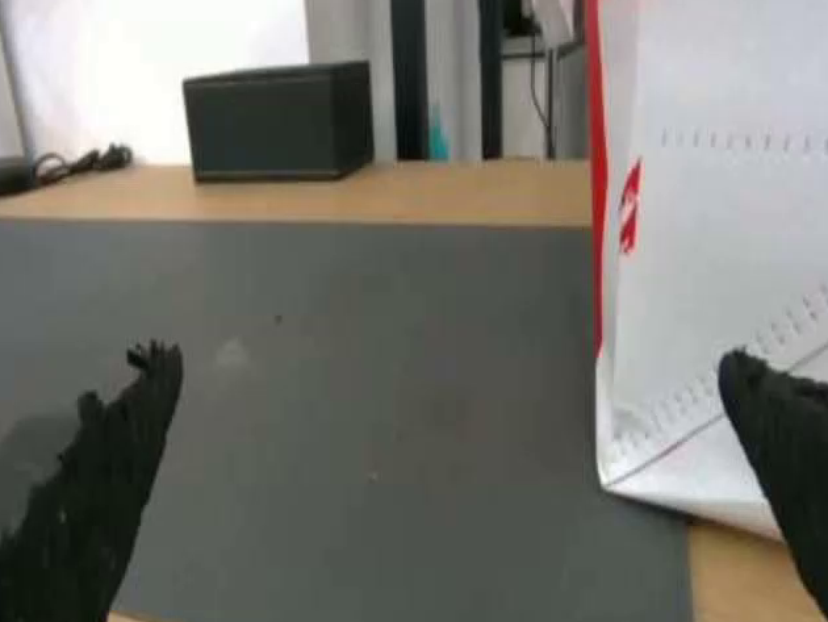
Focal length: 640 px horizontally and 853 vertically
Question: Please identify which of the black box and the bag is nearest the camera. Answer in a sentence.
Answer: The bag is closer.

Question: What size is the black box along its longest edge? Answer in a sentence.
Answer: I'd put the black box at 22.7 cm.

